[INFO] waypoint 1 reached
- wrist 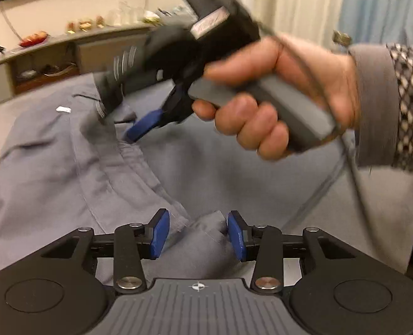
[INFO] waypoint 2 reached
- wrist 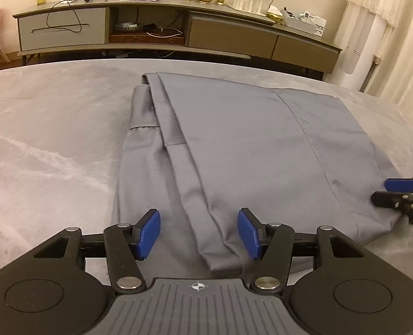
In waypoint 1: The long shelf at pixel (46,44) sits 1120 mm from the camera.
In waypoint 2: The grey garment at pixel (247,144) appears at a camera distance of 182 mm.
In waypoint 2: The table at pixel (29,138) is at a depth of 178 mm.
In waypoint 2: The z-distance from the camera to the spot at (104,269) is 125 mm.
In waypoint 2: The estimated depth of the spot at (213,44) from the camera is 1313 mm.
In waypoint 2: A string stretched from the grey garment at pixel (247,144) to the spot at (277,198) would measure 50 mm.
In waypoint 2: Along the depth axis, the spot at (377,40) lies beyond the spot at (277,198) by 1169 mm.
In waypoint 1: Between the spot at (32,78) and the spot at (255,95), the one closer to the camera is the spot at (255,95).
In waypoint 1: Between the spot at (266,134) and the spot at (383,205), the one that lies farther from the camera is the spot at (383,205).
